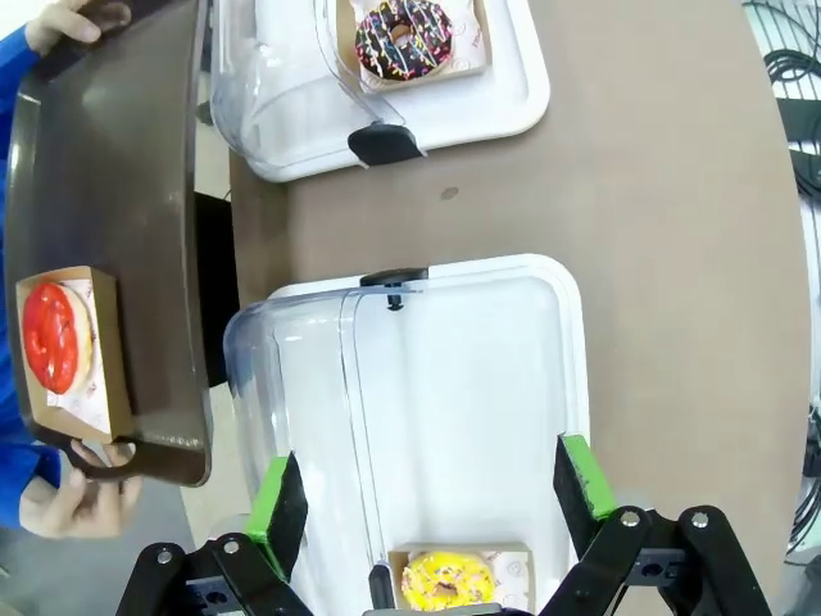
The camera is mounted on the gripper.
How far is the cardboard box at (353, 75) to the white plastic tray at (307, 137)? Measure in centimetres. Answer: about 8.0 cm
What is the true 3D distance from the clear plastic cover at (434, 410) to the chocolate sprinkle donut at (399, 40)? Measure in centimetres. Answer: about 34.7 cm
